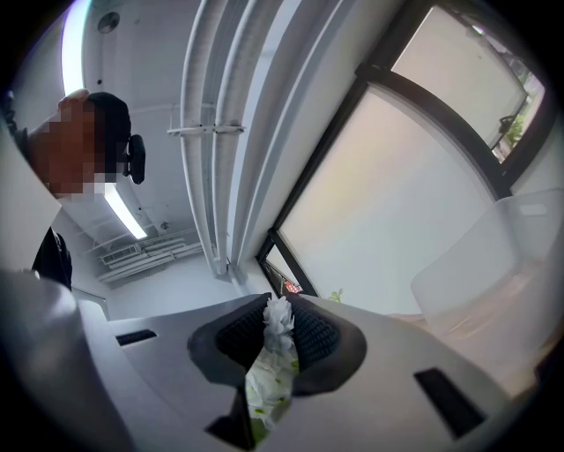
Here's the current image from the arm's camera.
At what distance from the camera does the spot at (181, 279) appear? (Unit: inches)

Around 93.3 in.

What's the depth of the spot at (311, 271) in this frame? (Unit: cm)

The camera is 136.1 cm from the spot at (311, 271).

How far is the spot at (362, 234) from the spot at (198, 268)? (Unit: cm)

It comes to 312.3 cm.

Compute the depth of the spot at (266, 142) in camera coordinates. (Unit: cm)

Its depth is about 81.5 cm.

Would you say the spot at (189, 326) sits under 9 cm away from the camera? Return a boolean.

true

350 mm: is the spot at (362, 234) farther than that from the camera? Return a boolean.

true

